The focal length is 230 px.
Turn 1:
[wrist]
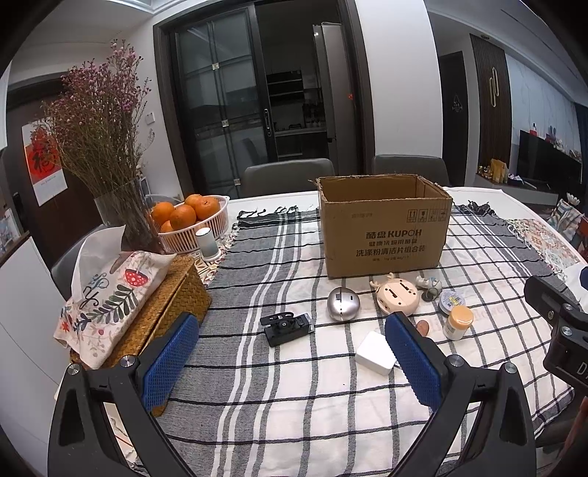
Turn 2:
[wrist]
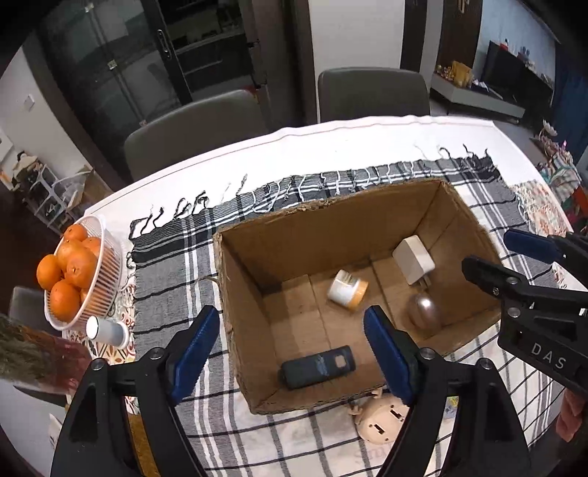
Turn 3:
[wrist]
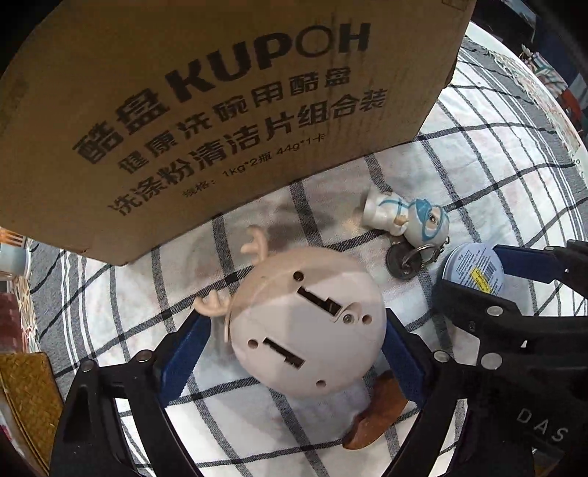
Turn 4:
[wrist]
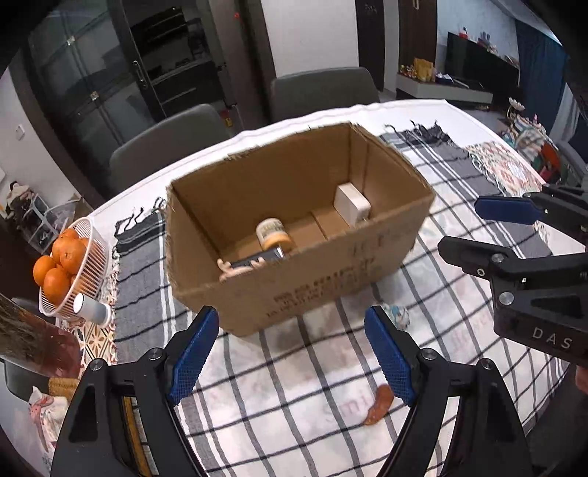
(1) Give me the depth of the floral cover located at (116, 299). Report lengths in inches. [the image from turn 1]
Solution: 9.0 in
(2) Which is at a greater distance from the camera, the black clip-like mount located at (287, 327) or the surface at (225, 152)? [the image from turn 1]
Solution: the surface at (225, 152)
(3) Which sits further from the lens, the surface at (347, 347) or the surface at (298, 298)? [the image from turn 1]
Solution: the surface at (298, 298)
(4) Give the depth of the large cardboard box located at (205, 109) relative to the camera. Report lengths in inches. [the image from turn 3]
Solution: 2.3 in
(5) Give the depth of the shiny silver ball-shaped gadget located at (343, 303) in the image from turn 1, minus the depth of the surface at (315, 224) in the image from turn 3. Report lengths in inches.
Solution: 7.7 in
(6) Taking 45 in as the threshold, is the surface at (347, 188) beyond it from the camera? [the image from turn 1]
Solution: no
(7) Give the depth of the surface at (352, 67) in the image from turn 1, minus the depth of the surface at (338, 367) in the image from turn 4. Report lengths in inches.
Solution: 39.2 in
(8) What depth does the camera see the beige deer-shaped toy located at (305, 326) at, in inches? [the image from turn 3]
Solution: 3.3 in
